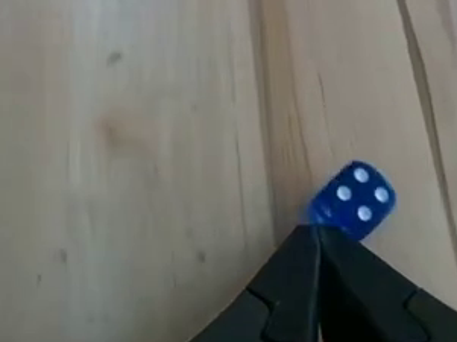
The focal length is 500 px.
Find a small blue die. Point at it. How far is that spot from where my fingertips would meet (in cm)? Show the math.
Where the fingertips would meet: at (324, 255), depth ≈ 10.9 cm
Small blue die: at (351, 204), depth ≈ 10.6 cm
Ahead = object depth − fingertip depth = 10.6 − 10.9 = -0.3 cm
Right of the fingertips ≈ 0.6 cm
Down from the fingertips ≈ -1.1 cm
Straight-line distance = √(ahead² + right² + down²) = √((-0.3)² + 0.6² + (-1.1)²) = 1.3 cm
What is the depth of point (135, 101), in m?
0.116
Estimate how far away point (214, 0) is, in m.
0.130
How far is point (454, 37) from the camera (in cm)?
14.1
